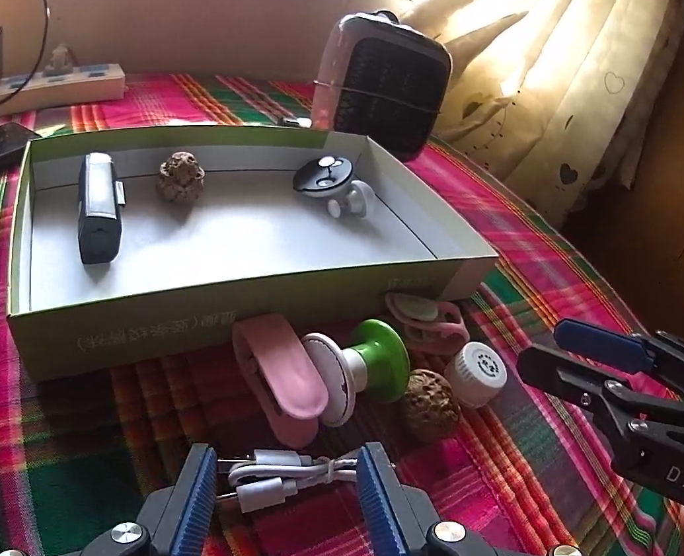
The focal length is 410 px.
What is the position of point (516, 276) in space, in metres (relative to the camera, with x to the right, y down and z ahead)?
(0.138, -0.005, 0.303)

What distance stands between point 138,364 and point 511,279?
263 millimetres

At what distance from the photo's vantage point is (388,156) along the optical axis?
0.290 metres

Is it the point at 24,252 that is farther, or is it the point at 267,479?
the point at 24,252

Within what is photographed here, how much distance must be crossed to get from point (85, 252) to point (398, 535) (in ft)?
0.542

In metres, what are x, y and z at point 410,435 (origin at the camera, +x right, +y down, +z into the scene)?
(0.029, 0.062, 0.155)

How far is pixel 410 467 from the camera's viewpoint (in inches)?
5.63

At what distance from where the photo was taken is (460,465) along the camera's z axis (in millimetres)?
152

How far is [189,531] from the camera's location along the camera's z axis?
7.0 centimetres

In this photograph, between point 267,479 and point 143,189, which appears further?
point 143,189

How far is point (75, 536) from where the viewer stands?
8.1 cm

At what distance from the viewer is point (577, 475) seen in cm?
17.1

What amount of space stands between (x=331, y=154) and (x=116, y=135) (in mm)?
154

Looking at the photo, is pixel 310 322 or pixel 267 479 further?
pixel 310 322

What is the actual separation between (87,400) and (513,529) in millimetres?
175

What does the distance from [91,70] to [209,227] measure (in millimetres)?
299

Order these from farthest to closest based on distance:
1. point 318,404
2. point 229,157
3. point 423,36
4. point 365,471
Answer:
1. point 423,36
2. point 229,157
3. point 318,404
4. point 365,471

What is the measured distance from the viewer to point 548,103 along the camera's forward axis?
0.679 m

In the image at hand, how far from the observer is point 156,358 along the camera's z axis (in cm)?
13.8

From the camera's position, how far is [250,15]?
1.566 ft

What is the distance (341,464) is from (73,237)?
0.164m

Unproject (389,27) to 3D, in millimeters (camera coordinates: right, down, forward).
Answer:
(47, -214, 298)

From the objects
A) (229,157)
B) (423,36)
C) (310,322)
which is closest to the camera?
(310,322)
